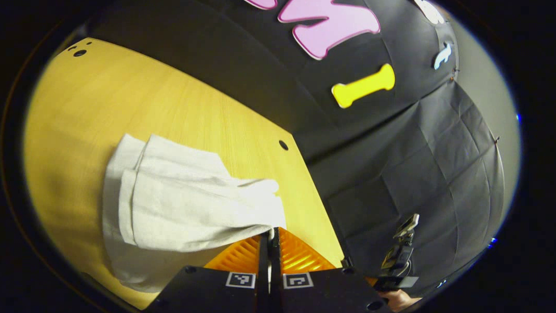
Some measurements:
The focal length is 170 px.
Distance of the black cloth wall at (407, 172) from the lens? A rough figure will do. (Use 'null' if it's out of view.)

I'd estimate 79cm.

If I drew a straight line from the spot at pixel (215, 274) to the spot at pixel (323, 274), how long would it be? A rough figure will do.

Best guess: 6cm.

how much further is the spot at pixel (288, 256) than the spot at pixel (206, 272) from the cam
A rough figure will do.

by 3cm

